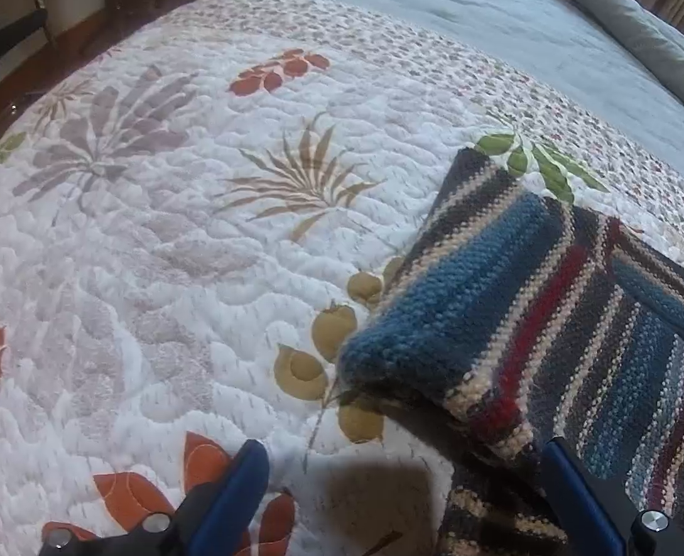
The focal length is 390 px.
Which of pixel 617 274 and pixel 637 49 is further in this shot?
pixel 637 49

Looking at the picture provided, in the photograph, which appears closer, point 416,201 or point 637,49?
point 416,201

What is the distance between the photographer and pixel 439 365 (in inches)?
5.35

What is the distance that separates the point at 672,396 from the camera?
147mm

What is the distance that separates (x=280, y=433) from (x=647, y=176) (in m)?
0.45

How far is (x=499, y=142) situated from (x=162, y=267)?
10.11 inches

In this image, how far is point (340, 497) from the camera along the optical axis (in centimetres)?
13.6

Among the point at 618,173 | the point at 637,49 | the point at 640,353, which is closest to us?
the point at 640,353

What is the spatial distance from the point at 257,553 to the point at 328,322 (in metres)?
0.11

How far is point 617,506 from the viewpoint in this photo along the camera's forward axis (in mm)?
60

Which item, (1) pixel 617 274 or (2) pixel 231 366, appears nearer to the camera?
(2) pixel 231 366

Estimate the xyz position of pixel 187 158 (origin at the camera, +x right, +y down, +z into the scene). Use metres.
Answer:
(-0.104, -0.082, 0.235)

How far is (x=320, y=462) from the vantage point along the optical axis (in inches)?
5.64

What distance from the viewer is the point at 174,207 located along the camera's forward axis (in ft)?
0.69

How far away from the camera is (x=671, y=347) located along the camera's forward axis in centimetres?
17.0

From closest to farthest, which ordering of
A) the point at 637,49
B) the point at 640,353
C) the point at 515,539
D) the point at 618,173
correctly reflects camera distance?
1. the point at 515,539
2. the point at 640,353
3. the point at 618,173
4. the point at 637,49

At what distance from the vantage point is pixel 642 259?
218mm

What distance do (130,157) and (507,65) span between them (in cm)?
41.9

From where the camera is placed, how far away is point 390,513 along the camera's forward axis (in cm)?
13.4

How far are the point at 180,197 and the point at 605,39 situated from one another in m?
0.89

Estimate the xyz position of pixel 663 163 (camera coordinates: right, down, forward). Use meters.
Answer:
(0.399, -0.170, 0.352)

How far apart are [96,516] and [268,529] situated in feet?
0.26

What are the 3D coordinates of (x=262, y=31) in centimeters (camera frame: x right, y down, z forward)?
(-9.6, -27.0, 35.0)
